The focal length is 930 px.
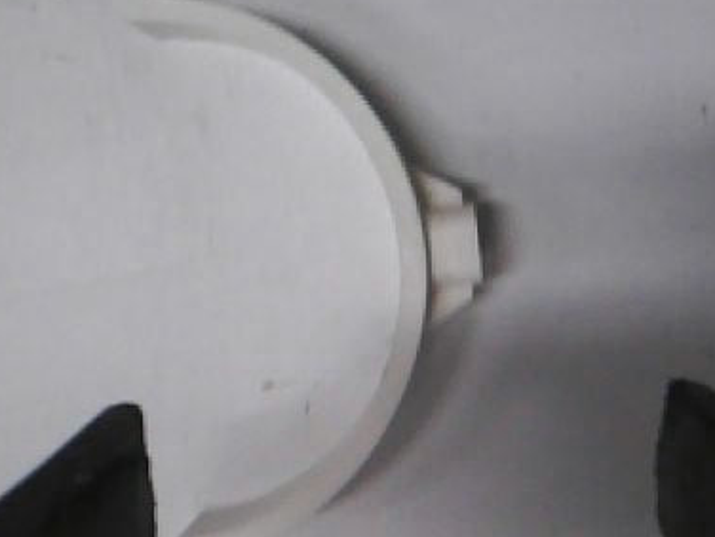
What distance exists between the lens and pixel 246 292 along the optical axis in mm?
230

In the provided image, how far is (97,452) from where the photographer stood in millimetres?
101

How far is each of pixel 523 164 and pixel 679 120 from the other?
1.49 inches

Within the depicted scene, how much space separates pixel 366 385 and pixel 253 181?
0.056 m

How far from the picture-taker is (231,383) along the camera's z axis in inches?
9.10

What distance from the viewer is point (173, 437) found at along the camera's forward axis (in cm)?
23.3

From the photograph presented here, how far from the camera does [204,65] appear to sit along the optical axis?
23.0 cm

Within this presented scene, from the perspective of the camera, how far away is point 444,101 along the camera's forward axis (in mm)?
223

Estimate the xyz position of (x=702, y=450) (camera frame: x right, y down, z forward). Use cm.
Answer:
(3.7, 1.9, 10.0)

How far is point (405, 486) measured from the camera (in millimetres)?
227

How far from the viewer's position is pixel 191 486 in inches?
9.17

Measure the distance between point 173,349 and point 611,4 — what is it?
0.440ft

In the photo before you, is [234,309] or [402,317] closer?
[402,317]

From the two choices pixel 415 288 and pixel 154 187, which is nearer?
pixel 415 288

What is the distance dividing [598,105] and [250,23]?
0.084 m

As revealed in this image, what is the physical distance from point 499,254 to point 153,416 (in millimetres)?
93

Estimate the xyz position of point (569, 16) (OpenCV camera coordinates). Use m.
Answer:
(0.051, -0.060, 0.219)

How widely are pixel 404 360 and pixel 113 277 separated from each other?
77 millimetres

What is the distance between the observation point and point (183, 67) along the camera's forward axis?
0.230 metres

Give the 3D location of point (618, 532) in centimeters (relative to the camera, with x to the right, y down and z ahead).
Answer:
(6.1, 6.1, 22.1)
